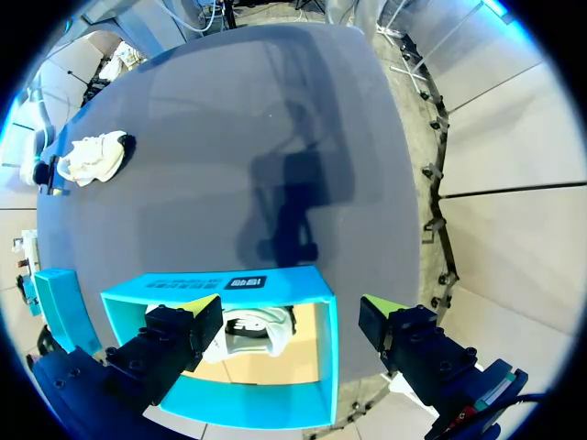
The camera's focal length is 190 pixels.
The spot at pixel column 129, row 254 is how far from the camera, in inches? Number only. 12.8
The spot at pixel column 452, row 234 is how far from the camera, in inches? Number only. 39.4
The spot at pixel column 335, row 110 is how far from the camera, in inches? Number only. 13.2
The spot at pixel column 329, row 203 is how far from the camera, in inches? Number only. 13.3
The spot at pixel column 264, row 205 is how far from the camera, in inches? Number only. 13.2
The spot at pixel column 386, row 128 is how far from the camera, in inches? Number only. 13.4
